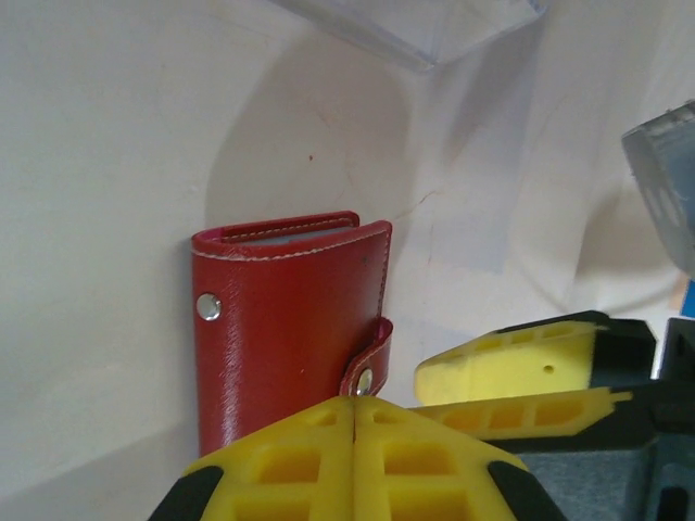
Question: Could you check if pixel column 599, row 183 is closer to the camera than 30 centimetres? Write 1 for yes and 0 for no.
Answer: 0

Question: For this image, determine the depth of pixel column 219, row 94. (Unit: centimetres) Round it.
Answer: Close to 11 centimetres.

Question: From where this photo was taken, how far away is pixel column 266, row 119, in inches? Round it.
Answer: It's 5 inches away.

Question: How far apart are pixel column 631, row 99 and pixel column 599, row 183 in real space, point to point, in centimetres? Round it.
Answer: I get 12 centimetres.

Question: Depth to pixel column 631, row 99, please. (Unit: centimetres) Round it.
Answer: Maybe 57 centimetres.

